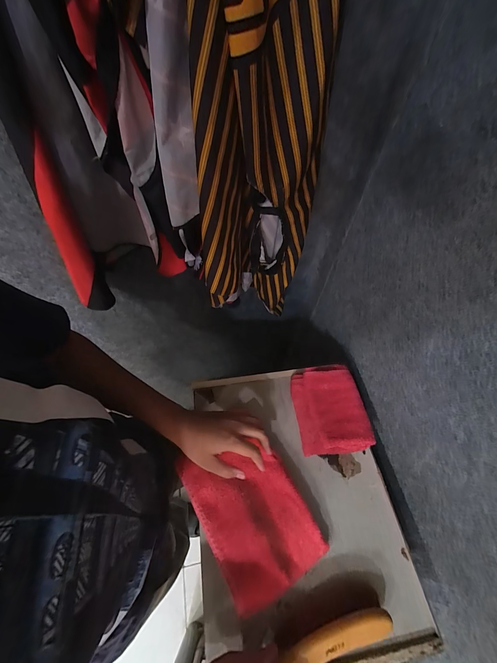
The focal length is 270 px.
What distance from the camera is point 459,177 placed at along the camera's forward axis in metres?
0.282

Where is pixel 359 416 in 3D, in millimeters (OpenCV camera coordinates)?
(191, 146, 458)

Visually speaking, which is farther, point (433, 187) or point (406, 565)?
point (406, 565)

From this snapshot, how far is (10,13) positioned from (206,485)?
552 mm

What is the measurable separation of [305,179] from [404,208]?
0.146 m

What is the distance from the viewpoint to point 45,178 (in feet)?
1.027

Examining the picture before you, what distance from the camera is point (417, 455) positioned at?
0.407m

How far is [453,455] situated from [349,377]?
0.184 metres

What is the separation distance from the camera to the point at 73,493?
0.663ft

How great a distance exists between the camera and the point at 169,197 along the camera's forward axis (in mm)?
313

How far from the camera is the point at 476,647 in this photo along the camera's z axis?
347mm

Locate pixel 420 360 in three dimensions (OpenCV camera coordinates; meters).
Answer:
(0.239, 0.041, 0.371)

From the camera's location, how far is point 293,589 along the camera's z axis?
36.4cm

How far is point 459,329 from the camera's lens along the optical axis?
308mm

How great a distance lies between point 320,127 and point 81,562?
0.449 metres

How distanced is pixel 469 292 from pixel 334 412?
25.9 centimetres

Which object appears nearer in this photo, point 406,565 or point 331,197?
point 406,565

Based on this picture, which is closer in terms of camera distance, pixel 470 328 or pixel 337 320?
pixel 470 328

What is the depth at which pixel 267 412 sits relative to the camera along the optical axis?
1.603ft

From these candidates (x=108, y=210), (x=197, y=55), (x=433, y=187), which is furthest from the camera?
(x=108, y=210)

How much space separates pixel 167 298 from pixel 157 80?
43.5cm

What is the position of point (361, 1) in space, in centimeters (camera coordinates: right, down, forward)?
(11.5, -33.5, 27.1)

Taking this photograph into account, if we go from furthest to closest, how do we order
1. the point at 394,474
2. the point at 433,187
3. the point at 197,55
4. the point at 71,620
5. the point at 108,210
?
the point at 394,474 > the point at 108,210 > the point at 433,187 > the point at 197,55 > the point at 71,620
